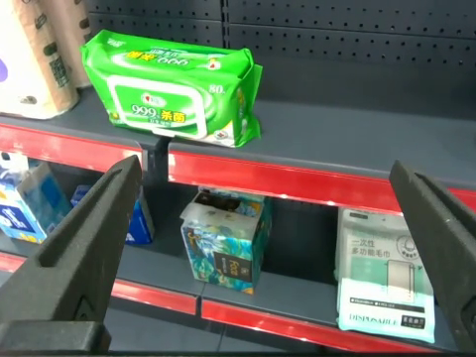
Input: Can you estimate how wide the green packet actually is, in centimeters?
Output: 10.6
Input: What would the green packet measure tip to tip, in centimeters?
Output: 19.1
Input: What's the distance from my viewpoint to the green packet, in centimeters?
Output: 34.5
